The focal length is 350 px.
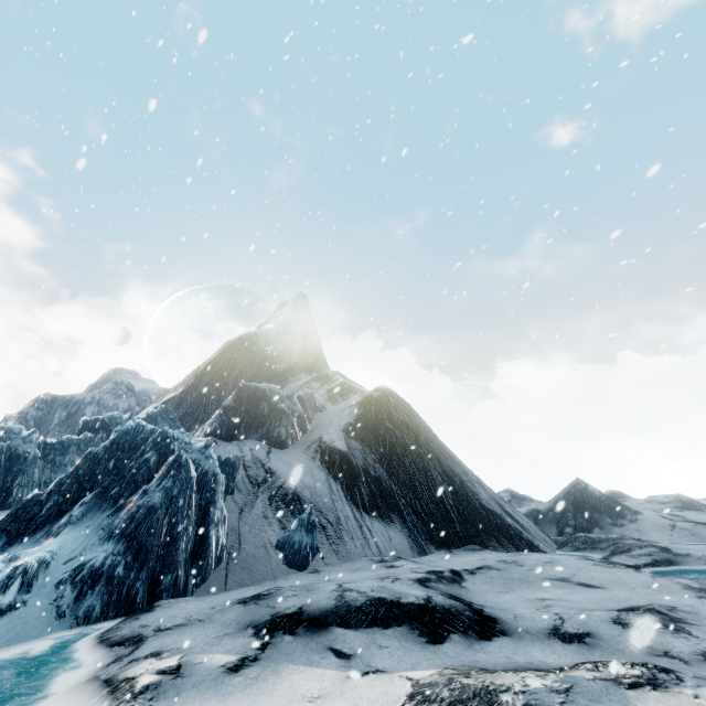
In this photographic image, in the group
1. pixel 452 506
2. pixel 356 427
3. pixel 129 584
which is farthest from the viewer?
pixel 356 427

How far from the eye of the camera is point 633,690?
3828 millimetres

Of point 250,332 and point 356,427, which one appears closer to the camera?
point 356,427

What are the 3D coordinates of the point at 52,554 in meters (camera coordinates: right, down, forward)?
(-8.16, 5.47, 9.59)

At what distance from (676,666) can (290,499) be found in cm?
1314

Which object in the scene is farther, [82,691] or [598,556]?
[598,556]

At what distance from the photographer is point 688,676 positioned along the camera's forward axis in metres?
4.02

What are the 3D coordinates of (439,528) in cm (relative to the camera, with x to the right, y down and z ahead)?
(422, 857, 1720)

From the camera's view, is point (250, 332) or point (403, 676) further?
point (250, 332)

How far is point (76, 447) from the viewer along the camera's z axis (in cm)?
2405

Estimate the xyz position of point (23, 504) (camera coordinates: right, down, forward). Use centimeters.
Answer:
(-1065, 490, 1141)

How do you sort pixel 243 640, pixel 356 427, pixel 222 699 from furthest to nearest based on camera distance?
pixel 356 427 → pixel 243 640 → pixel 222 699

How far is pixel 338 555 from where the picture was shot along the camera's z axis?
518 inches

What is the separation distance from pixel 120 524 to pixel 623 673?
12.6 metres

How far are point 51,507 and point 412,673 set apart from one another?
12.5m

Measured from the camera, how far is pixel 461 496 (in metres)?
19.5

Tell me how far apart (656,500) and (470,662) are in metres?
53.5

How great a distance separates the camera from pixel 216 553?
12.1 m

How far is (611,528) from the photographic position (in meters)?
24.0

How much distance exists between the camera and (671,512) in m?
26.8

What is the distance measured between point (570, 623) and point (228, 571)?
9.88 m

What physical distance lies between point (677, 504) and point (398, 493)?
43.3 meters

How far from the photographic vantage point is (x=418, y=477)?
768 inches
